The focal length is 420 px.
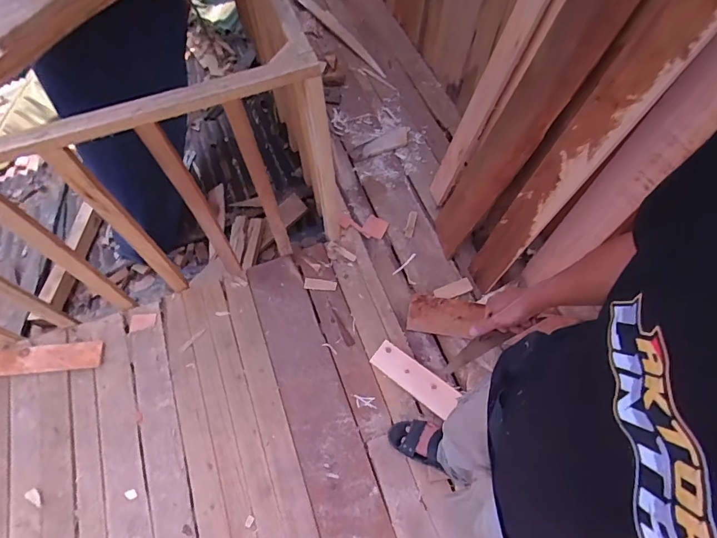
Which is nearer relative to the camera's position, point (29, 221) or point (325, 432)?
point (29, 221)

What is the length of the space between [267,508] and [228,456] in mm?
194

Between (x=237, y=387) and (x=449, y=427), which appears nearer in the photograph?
(x=449, y=427)

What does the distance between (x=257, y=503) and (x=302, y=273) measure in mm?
736

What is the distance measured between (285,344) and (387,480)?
52.2 centimetres

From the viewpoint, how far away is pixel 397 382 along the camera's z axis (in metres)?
1.343

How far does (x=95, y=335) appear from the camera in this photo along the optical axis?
4.701ft

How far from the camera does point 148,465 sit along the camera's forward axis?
1.274m

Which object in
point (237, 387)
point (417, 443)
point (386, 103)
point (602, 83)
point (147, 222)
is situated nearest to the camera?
point (602, 83)

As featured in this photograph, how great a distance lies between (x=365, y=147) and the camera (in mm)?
1739

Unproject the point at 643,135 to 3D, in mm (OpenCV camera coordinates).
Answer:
(578, -271, 848)

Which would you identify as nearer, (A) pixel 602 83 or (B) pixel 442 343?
(A) pixel 602 83

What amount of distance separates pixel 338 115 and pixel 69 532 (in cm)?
170.5

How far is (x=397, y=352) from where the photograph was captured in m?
1.378

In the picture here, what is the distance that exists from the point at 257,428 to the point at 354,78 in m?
1.556

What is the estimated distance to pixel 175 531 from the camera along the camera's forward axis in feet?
3.922

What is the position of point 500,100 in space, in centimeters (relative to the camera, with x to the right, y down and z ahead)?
(41.1, -48.8, 121.1)

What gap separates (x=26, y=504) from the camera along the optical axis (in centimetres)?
121.4

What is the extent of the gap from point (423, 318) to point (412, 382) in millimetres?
216

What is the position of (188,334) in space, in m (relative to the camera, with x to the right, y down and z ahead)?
(-0.574, 0.220, 1.412)

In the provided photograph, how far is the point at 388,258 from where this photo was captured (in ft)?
5.065

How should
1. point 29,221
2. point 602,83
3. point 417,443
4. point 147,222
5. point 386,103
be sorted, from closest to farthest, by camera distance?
point 602,83 < point 29,221 < point 417,443 < point 386,103 < point 147,222

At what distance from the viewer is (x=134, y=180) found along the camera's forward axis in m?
1.902
